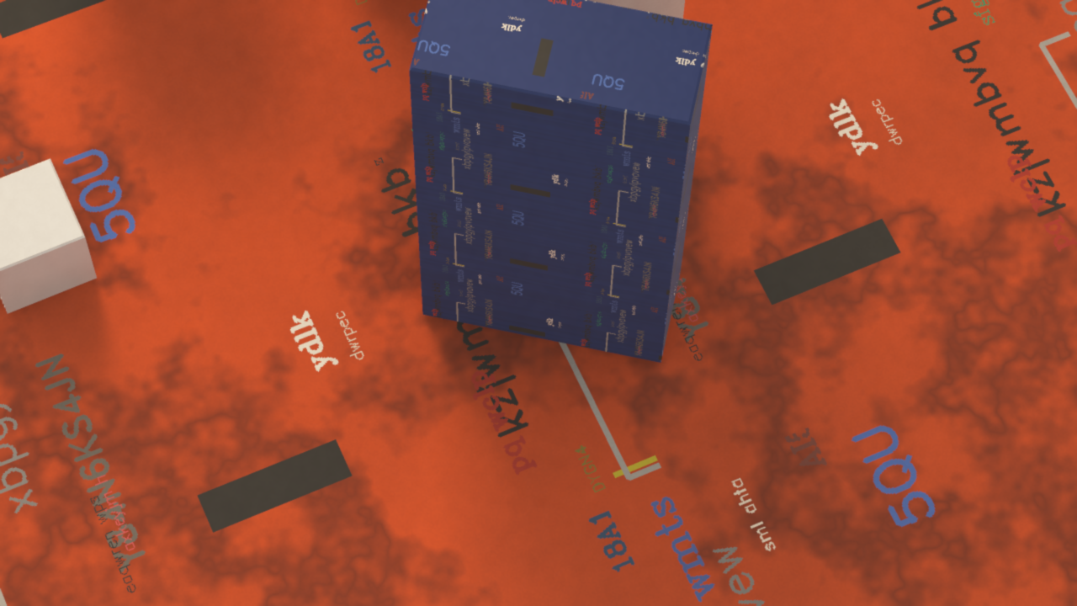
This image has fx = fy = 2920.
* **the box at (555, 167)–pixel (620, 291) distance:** 8.8 cm
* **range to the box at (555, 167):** 96.3 cm
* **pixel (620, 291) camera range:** 103.7 cm
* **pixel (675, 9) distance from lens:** 107.8 cm
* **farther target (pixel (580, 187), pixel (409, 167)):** pixel (409, 167)
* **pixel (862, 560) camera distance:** 105.3 cm
